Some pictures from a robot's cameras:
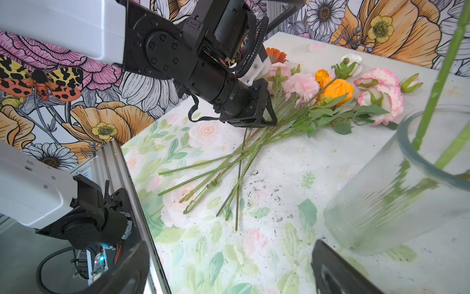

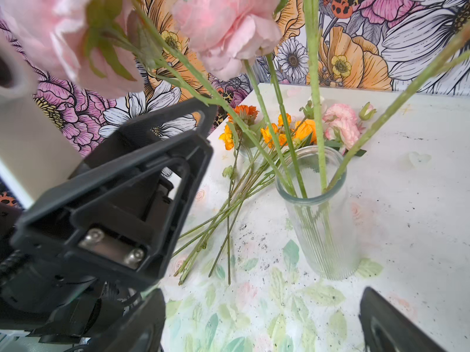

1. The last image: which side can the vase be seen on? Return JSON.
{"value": "right"}
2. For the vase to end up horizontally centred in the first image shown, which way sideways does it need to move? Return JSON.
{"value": "left"}
